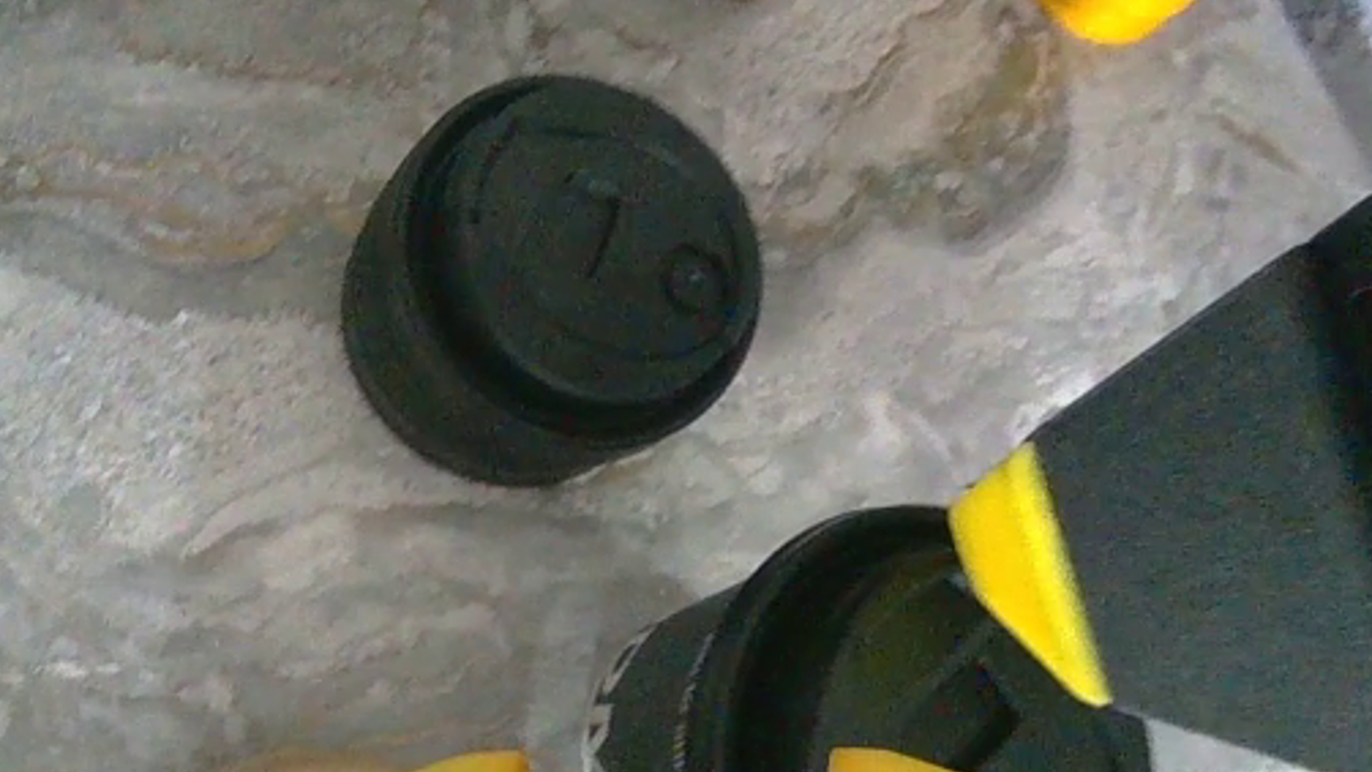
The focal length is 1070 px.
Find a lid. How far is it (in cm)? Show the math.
Location: (598, 246)
Endpoints: (595, 83), (595, 413)
Span in the image = 413 − 83 = 330 px
True span ≈ 7.4 cm
Depth = focal length × true span ÷ span in the image = 1070 × 7.4 ÷ 330 = 24.0 cm
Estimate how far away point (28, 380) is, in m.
0.24
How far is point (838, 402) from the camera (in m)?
0.32
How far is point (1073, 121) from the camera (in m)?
0.39
